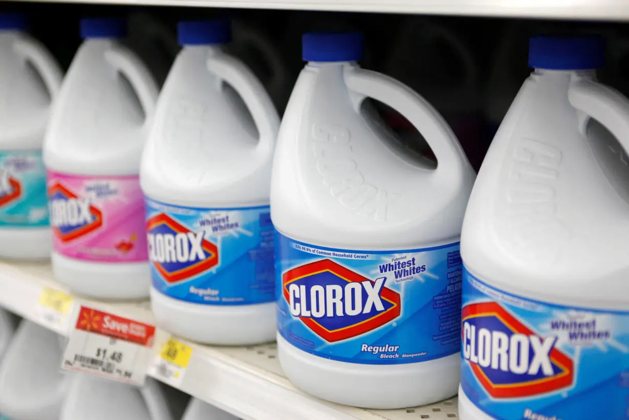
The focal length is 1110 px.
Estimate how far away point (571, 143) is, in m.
0.701
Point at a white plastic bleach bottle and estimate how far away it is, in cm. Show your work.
Position in the image: (366, 236)
Opposite edges: (344, 35), (384, 407)
Size in the image = sqrt((384 - 344)**2 + (407 - 35)**2) = 374 px
Actual size ~ 26.9 cm
Depth = focal length * actual size / size in the image = 1110 * 26.9 / 374 = 79.8 cm
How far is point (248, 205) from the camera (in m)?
0.882
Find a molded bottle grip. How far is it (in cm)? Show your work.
Position in the image: (417, 118)
Opposite edges: (347, 66), (472, 172)
Size in the image = sqrt((472 - 347)**2 + (172 - 66)**2) = 164 px
Actual size ~ 11.8 cm
Depth = focal length * actual size / size in the image = 1110 * 11.8 / 164 = 79.9 cm
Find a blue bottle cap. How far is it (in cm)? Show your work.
Position in the image: (566, 52)
Opposite edges: (528, 52), (604, 52)
Size in the image = 604 - 528 = 76 px
Actual size ~ 4.8 cm
Depth = focal length * actual size / size in the image = 1110 * 4.8 / 76 = 70.1 cm
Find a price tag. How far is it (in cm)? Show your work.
Position in the image: (109, 346)
Opposite edges: (69, 338), (150, 354)
Size in the image = sqrt((150 - 69)**2 + (354 - 338)**2) = 83 px
Actual size ~ 7.3 cm
Depth = focal length * actual size / size in the image = 1110 * 7.3 / 83 = 97.6 cm
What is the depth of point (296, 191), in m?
0.797
